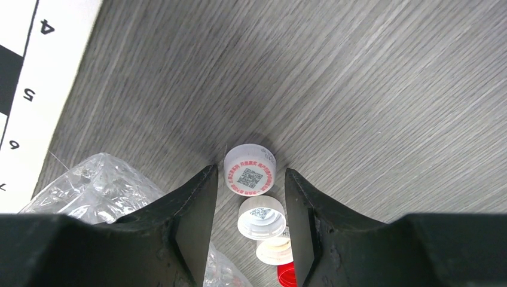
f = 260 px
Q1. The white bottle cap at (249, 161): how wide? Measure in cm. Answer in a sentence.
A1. The white bottle cap at (249, 161) is roughly 3 cm across.

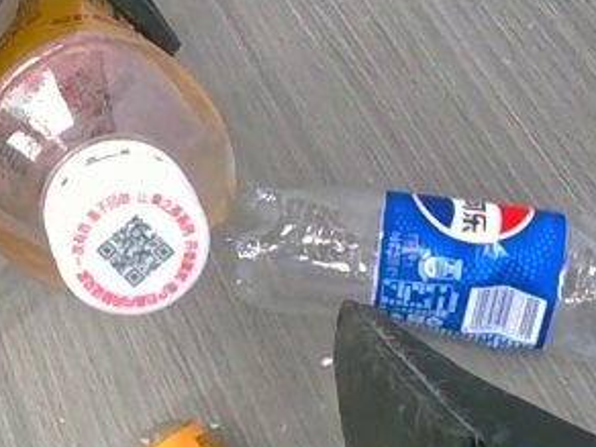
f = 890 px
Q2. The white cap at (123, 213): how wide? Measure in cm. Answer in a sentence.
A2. The white cap at (123, 213) is roughly 3 cm across.

